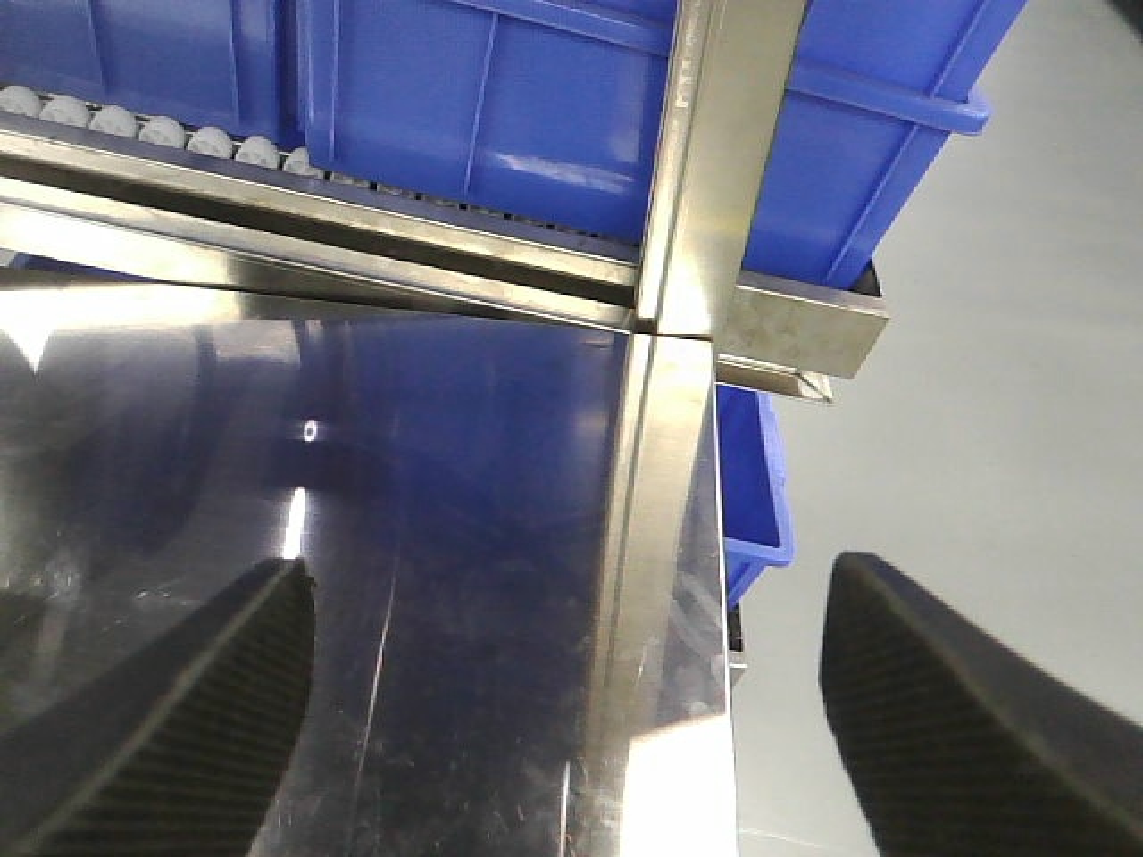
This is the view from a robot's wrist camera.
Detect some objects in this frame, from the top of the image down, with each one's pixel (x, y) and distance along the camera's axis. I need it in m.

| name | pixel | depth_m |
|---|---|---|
| blue plastic bin | [224, 63] | 0.665 |
| blue plastic bin | [540, 109] | 0.628 |
| blue plastic bin | [756, 518] | 1.017 |

